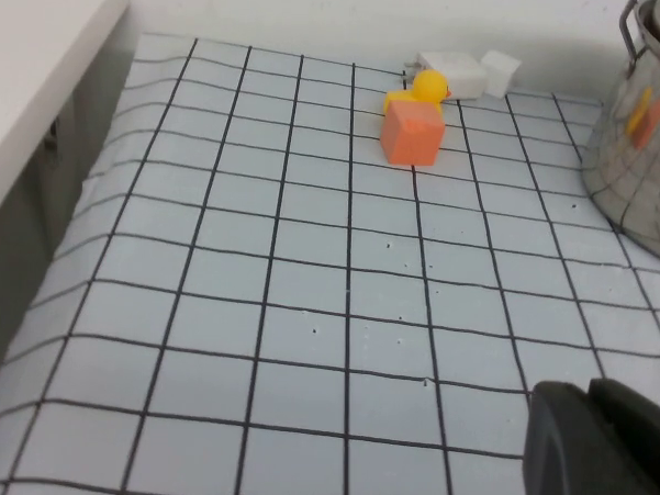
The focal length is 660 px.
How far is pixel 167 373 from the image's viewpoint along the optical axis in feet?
1.104

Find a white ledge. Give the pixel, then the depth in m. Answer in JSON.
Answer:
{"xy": [30, 67], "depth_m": 0.478}

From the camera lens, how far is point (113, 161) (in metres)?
0.476

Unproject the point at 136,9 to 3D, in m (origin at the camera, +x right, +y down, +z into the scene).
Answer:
(-0.183, -0.226, 0.636)

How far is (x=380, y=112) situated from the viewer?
0.588m

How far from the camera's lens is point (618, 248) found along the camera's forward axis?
19.07 inches

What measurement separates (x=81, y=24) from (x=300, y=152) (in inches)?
8.18

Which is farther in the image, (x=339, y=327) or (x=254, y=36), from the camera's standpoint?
(x=254, y=36)

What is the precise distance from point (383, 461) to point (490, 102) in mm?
420

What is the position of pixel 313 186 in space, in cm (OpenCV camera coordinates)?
(-1.2, -4.5, 48.4)

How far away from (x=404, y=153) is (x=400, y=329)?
0.597ft

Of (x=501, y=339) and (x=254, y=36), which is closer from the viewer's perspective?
(x=501, y=339)

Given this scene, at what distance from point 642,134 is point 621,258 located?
87 mm

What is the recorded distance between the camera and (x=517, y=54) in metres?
0.666

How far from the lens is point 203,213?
44.0 cm

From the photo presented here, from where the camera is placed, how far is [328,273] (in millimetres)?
413

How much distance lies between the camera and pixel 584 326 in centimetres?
41.5

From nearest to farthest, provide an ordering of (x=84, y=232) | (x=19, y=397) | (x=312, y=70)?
(x=19, y=397)
(x=84, y=232)
(x=312, y=70)
